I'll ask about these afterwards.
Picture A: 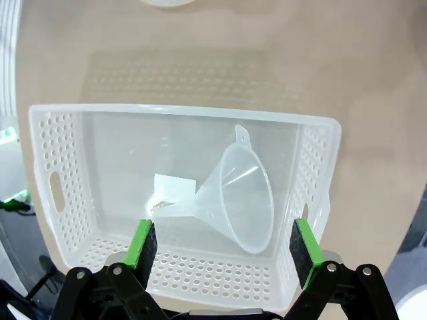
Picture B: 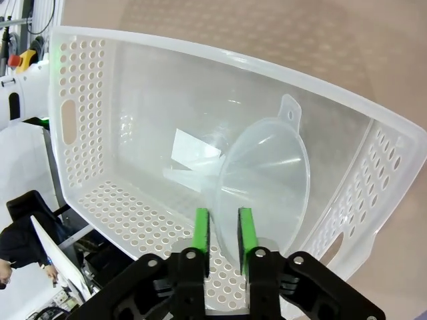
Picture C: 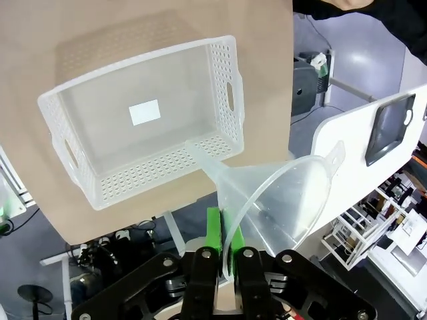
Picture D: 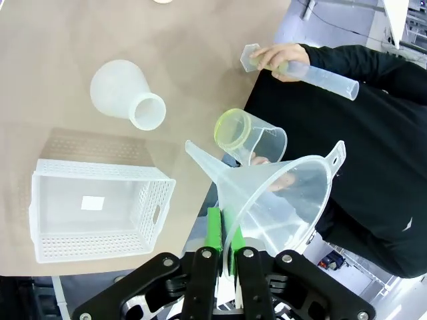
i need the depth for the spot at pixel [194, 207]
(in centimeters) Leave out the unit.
68.3
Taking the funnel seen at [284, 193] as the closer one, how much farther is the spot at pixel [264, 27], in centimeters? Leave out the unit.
36.0
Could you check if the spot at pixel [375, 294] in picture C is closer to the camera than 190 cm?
No.
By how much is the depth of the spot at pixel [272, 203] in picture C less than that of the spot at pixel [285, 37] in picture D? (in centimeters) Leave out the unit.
154.9
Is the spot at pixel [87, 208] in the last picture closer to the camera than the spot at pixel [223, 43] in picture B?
No.
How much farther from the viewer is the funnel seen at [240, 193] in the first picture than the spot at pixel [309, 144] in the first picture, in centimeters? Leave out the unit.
5.5
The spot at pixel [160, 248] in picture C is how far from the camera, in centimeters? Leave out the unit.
167.2
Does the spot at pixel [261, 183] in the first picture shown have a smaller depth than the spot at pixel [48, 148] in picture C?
Yes.
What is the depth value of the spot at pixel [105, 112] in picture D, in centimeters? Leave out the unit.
38.6
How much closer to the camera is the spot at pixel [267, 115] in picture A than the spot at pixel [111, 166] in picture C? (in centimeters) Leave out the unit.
25.3
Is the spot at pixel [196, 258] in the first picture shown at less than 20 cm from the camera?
No.
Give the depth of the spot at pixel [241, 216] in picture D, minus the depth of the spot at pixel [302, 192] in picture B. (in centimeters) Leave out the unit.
-7.4
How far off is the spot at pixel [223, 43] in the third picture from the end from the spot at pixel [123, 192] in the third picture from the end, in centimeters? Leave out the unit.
21.9
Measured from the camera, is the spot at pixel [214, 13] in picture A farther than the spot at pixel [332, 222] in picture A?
No.
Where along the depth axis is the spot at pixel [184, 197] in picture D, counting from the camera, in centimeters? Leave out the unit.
64.3
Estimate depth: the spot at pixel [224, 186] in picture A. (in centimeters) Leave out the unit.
27.2
